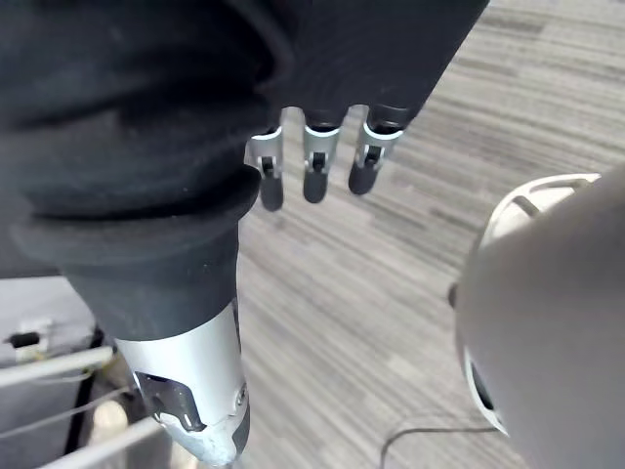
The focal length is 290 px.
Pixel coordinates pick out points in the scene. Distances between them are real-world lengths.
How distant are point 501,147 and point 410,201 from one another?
7.41 inches

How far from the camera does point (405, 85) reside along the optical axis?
92 mm

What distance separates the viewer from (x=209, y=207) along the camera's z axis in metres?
0.057

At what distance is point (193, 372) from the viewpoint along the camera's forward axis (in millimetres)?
72

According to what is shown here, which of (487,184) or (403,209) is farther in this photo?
(403,209)

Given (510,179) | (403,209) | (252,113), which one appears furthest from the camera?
(403,209)

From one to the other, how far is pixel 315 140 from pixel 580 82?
2.064 ft

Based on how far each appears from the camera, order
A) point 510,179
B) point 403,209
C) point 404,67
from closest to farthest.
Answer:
point 404,67 < point 510,179 < point 403,209

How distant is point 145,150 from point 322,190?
0.152 m

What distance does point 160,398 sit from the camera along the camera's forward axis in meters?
0.074

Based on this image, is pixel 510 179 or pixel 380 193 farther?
pixel 380 193

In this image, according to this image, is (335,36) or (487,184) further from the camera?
(487,184)

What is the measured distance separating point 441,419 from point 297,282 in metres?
0.442

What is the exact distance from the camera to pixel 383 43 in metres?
0.072

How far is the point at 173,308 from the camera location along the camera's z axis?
63mm

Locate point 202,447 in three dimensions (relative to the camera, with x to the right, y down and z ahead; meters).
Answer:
(-0.029, 0.059, 0.086)

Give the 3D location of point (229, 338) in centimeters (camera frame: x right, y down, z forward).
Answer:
(-2.0, 2.5, 7.9)

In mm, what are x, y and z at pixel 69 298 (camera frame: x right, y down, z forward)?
(-882, 204, 1114)

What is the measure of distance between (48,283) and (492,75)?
1409 mm

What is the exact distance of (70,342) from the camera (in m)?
1.202

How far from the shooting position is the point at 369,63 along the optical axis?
3.06 inches

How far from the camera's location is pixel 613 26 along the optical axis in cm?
47.2

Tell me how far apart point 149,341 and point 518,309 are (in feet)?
0.703
